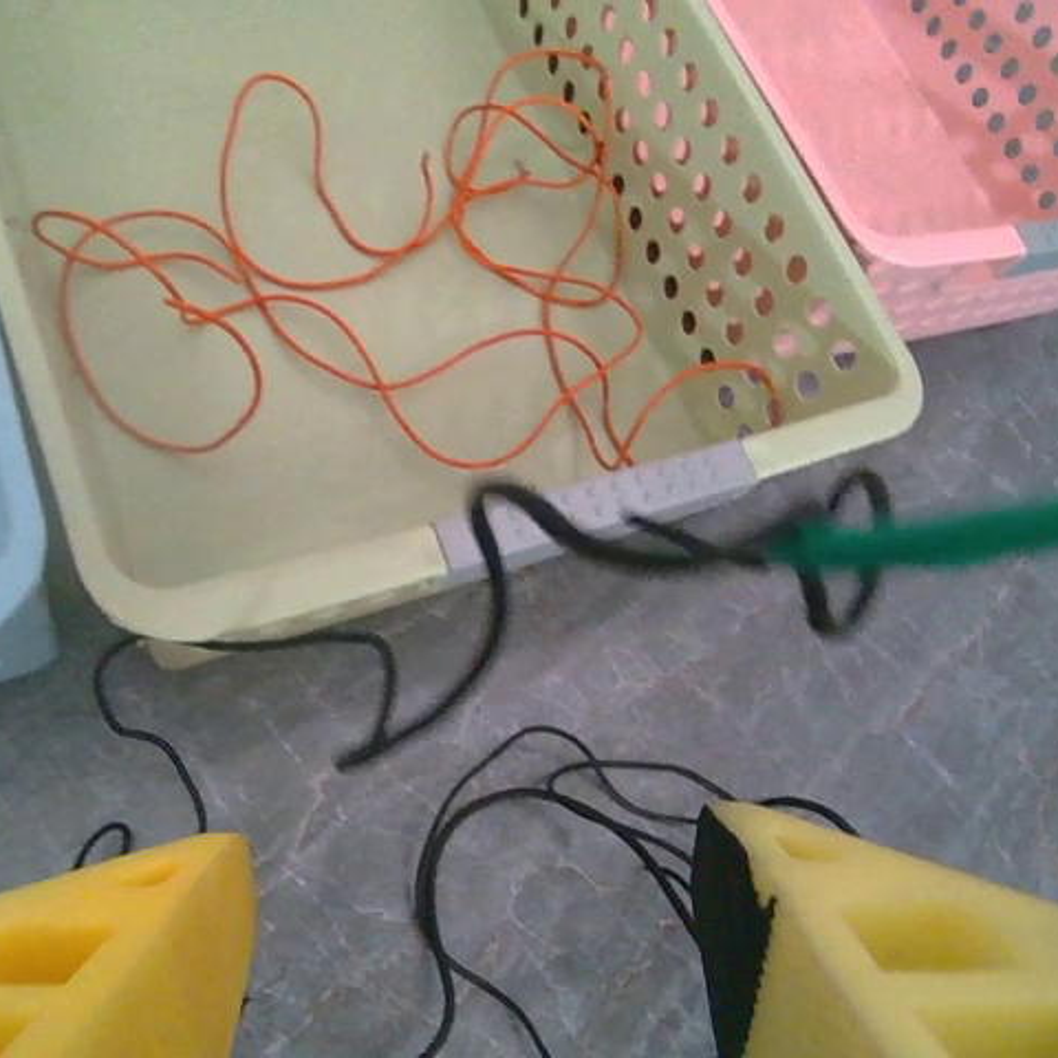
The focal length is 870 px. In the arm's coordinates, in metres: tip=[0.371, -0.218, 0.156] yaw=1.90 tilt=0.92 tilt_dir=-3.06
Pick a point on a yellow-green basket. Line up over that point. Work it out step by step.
Yellow-green basket: pixel (649, 472)
Spot straight below the gripper: (308, 897)
Offset right in the image ≈ 0.058 m
Offset up in the image ≈ 0.083 m
Image right, in the arm's axes = (cos(yaw), sin(yaw)) = (cos(1.90), sin(1.90)) = (-0.323, 0.946)
Image up, in the arm's axes = (-sin(yaw), cos(yaw)) = (-0.946, -0.323)
Move = offset right × image right + offset up × image up = 0.058 × (-0.323, 0.946) + 0.083 × (-0.946, -0.323) = (-0.097, 0.028) m
Target = tip + move = (0.371, -0.218) + (-0.097, 0.028) = (0.274, -0.190) m
Length of the move = √((-0.097)² + 0.028²) = 0.101 m
Already lined up (within 0.02 m)? 0.101 ≥ 0.02, so no
